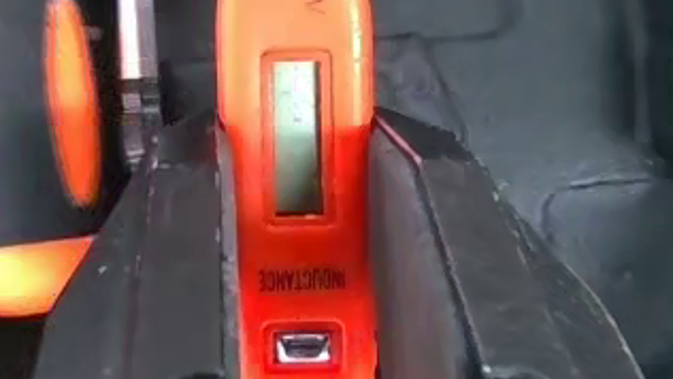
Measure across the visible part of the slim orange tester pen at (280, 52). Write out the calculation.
True size: about 1.7 cm
Edges: (215, 53), (373, 51)
Size in the image = sqrt((373 - 215)^2 + (53 - 51)^2) = 158 px
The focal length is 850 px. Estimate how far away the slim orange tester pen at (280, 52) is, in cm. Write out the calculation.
Distance = focal length * true size / size in the image = 850 * 1.7 / 158 = 9.1 cm
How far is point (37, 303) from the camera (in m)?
0.114
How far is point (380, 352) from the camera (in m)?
0.085
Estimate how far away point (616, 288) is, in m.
0.125
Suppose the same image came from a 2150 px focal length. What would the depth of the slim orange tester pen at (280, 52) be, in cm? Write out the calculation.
Distance = focal length * true size / size in the image = 2150 * 1.7 / 158 = 23.1 cm
